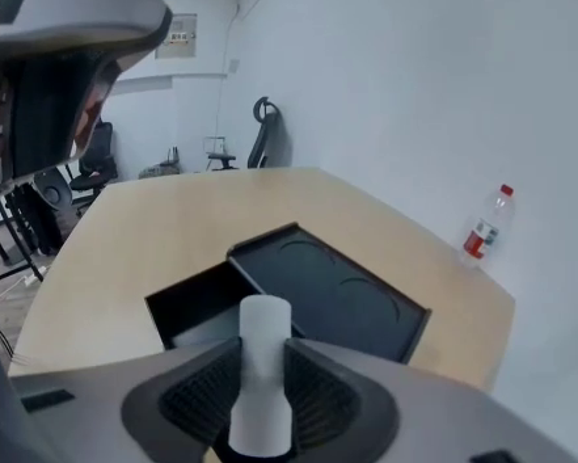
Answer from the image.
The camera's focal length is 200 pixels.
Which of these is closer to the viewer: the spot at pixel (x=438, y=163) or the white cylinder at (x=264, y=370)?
white cylinder at (x=264, y=370)
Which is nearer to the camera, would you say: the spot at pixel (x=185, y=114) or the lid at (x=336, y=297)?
lid at (x=336, y=297)
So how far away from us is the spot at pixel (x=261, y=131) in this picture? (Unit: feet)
4.1
